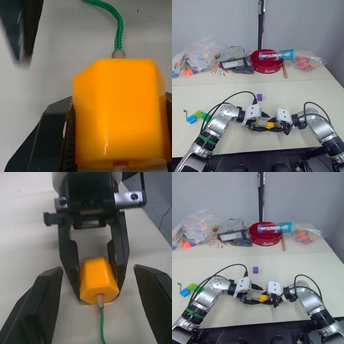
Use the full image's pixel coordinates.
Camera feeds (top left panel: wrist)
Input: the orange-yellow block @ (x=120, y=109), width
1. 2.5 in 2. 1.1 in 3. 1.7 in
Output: 2. 1.1 in
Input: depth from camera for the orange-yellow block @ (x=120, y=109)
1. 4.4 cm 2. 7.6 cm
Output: 2. 7.6 cm
